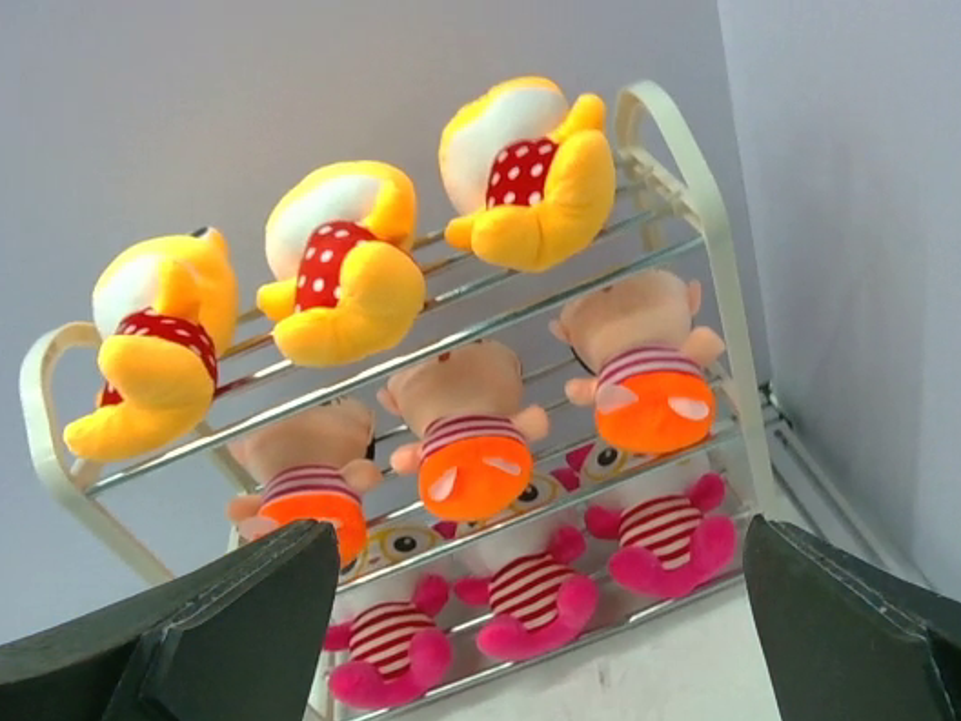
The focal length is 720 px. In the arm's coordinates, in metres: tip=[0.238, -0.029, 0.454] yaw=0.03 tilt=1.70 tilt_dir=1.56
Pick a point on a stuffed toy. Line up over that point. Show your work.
Stuffed toy: pixel (526, 159)
Where the gripper would land: below the image
Offset right in the image ≈ -0.025 m
Offset up in the image ≈ 0.347 m
Image right, in the arm's axes = (cos(yaw), sin(yaw)) = (cos(0.03), sin(0.03)) = (1.000, 0.030)
Image up, in the arm's axes = (-sin(yaw), cos(yaw)) = (-0.030, 1.000)
Move = offset right × image right + offset up × image up = -0.025 × (1.000, 0.030) + 0.347 × (-0.030, 1.000) = (-0.035, 0.346) m
New position = tip + move = (0.238, -0.029) + (-0.035, 0.346) = (0.203, 0.317) m
Distance to move = √((-0.035)² + 0.346²) = 0.348 m
Lined up before the move (within 0.02 m)? 0.348 ≥ 0.02, so no
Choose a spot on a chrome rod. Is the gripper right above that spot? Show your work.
Chrome rod: pixel (497, 323)
Where the gripper would land: below the image
Offset right in the image ≈ -0.066 m
Offset up in the image ≈ 0.274 m
Image right, in the arm's axes = (cos(yaw), sin(yaw)) = (cos(0.03), sin(0.03)) = (1.000, 0.030)
Image up, in the arm's axes = (-sin(yaw), cos(yaw)) = (-0.030, 1.000)
Move = offset right × image right + offset up × image up = -0.066 × (1.000, 0.030) + 0.274 × (-0.030, 1.000) = (-0.074, 0.272) m
New position = tip + move = (0.238, -0.029) + (-0.074, 0.272) = (0.164, 0.243) m
Distance to move = √((-0.074)² + 0.272²) = 0.282 m
Lined up (within 0.02 m)? 0.282 ≥ 0.02, so no
